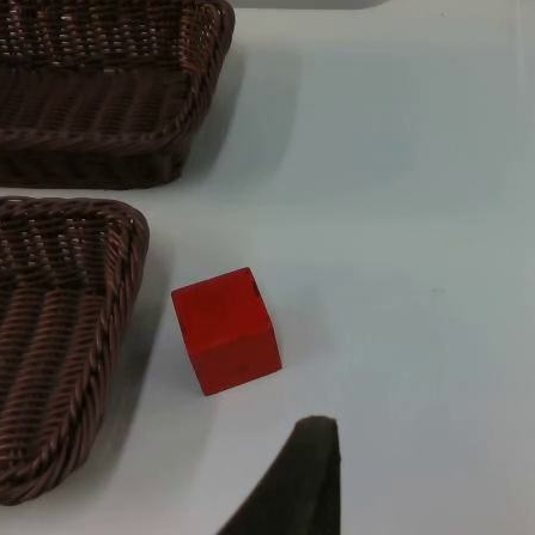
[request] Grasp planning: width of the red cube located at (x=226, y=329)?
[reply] roughly 4.8 cm
